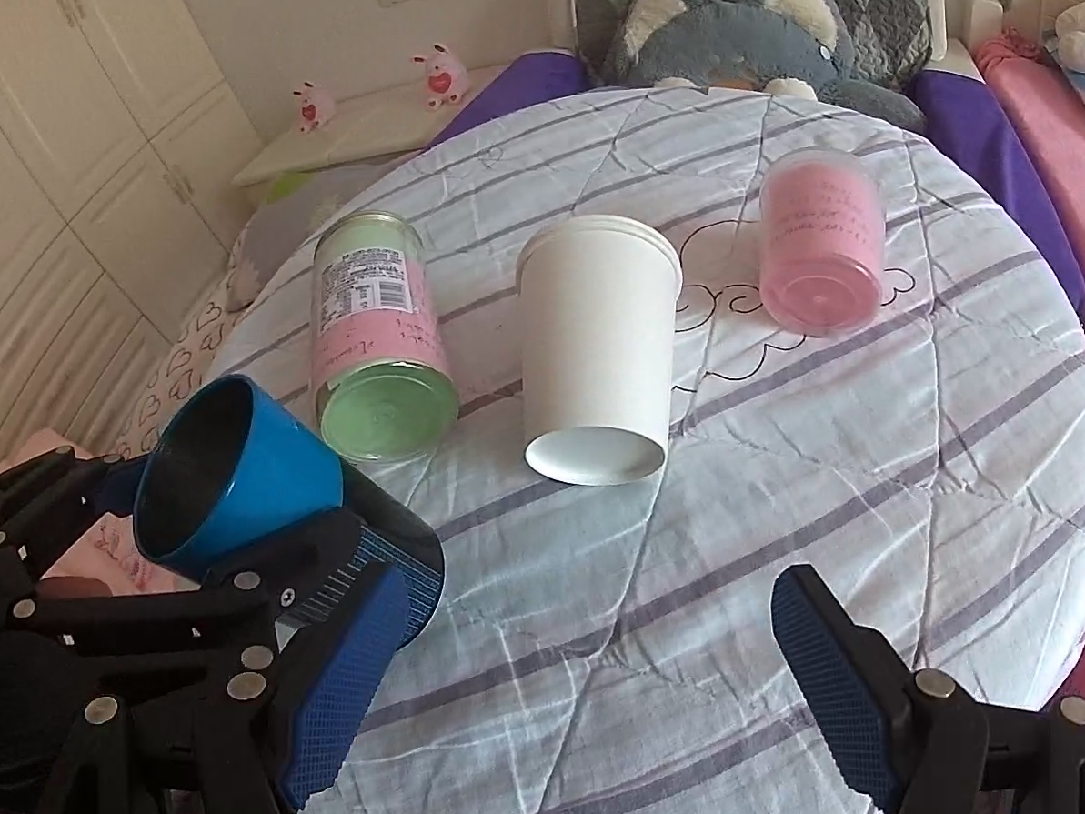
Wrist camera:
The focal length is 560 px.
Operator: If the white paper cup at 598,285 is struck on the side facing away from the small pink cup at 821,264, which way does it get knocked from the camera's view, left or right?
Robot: right
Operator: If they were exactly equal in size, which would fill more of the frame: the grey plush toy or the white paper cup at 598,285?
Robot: the white paper cup
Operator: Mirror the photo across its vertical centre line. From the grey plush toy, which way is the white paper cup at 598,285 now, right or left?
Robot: right
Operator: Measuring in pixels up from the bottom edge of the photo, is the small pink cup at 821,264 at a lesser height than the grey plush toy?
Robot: yes
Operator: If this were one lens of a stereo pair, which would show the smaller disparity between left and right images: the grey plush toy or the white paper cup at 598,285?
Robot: the grey plush toy
